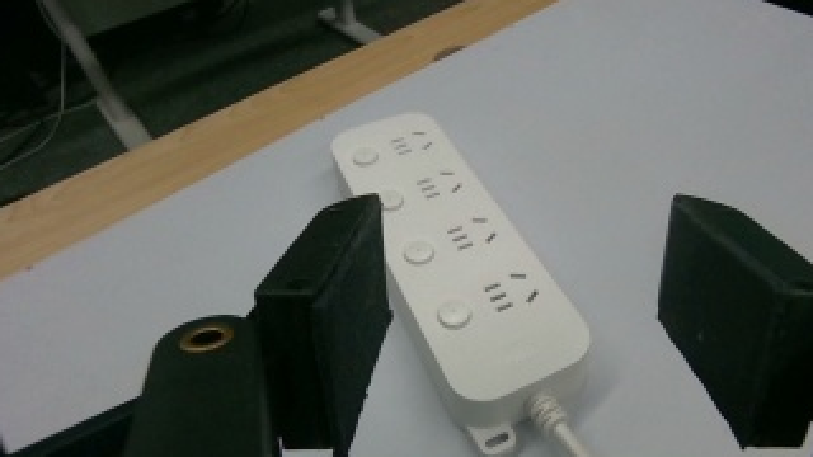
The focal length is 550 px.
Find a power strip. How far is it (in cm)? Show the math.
Location: (458, 262)
Endpoints: (398, 292), (520, 235)
Apparent span = sqrt((520 - 398)^2 + (292 - 235)^2) = 135 px
True span: about 6.8 cm
Depth = focal length * true span / apparent span = 550 * 6.8 / 135 = 27.7 cm
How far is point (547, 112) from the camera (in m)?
0.41
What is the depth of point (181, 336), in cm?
7.4
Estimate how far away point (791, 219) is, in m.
0.33
